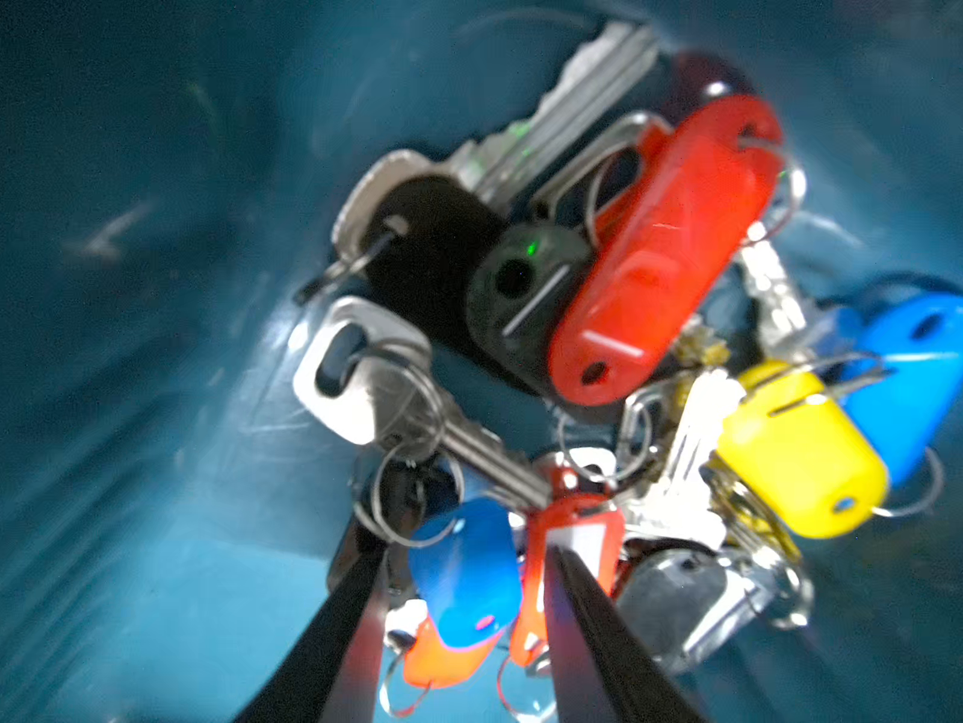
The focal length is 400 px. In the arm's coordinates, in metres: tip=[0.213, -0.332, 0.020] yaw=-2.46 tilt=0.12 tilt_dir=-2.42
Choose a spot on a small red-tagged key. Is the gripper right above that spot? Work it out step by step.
Small red-tagged key: at (590, 535)
Spot straight below the gripper: (454, 559)
Error right in the image ≈ 0.027 m
Error up in the image ≈ 0.018 m
Image right, in the arm's axes = (cos(yaw), sin(yaw)) = (cos(-2.46), sin(-2.46)) = (-0.777, -0.630)
Image up, in the arm's axes = (-sin(yaw), cos(yaw)) = (0.630, -0.777)
Move = error right * image right + error up * image up = 0.027 * (-0.777, -0.630) + 0.018 * (0.630, -0.777) = (-0.010, -0.031) m
Goal = tip + move = (0.213, -0.332) + (-0.010, -0.031) = (0.203, -0.363) m
Length of the move = sqrt((-0.010)^2 + (-0.031)^2) = 0.033 m
Lined up (within 0.02 m)? 0.033 >= 0.02, so no
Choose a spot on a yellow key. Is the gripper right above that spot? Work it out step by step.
Yellow key: at (799, 455)
Spot straight below the gripper: (454, 559)
Error right in the image ≈ 0.067 m
Error up in the image ≈ 0.035 m
Image right, in the arm's axes = (cos(yaw), sin(yaw)) = (cos(-2.46), sin(-2.46)) = (-0.777, -0.630)
Image up, in the arm's axes = (-sin(yaw), cos(yaw)) = (0.630, -0.777)
Move = error right * image right + error up * image up = 0.067 * (-0.777, -0.630) + 0.035 * (0.630, -0.777) = (-0.030, -0.069) m
Goal = tip + move = (0.213, -0.332) + (-0.030, -0.069) = (0.183, -0.401) m
Length of the move = sqrt((-0.030)^2 + (-0.069)^2) = 0.075 m
Lined up (within 0.02 m)? 0.075 >= 0.02, so no
